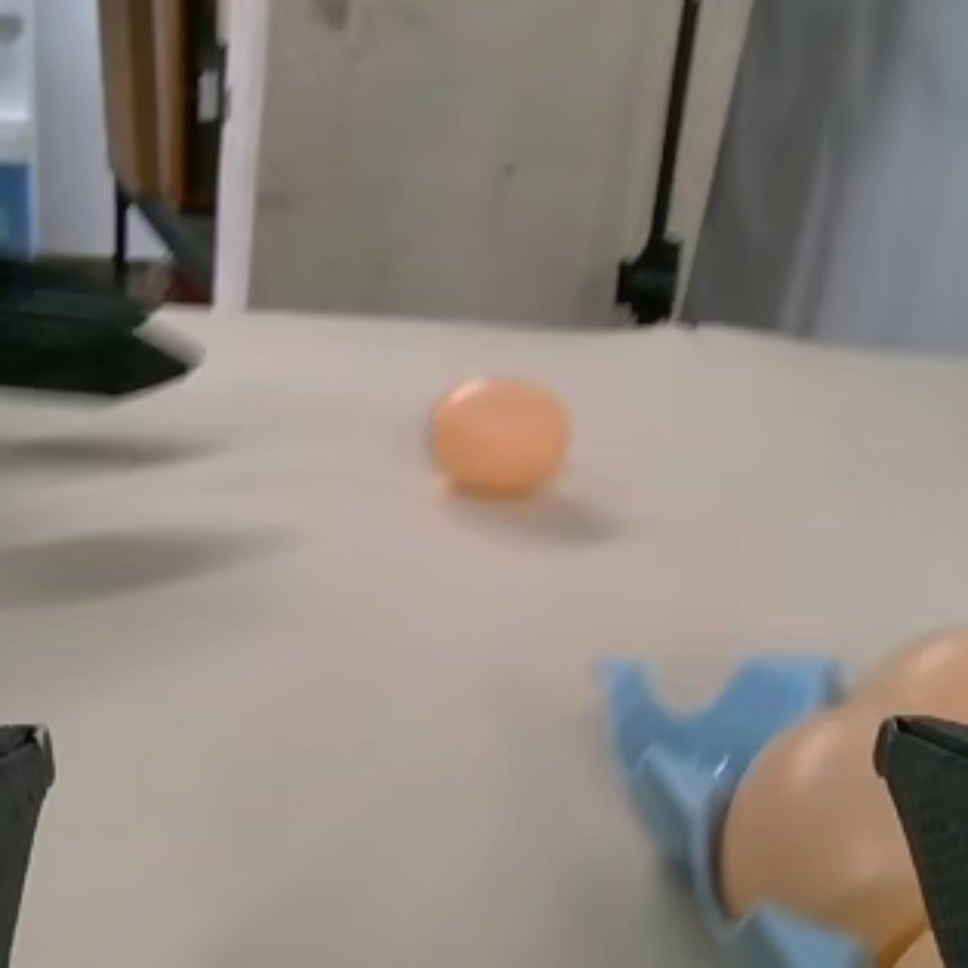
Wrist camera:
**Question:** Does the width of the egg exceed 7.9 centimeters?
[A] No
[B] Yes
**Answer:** [A] No

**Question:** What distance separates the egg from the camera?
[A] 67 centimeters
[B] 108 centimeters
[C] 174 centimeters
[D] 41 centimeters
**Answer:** [D] 41 centimeters

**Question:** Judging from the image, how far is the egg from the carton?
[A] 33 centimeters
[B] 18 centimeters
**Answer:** [B] 18 centimeters

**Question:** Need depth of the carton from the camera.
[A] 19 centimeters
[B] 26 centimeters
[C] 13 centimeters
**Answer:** [B] 26 centimeters

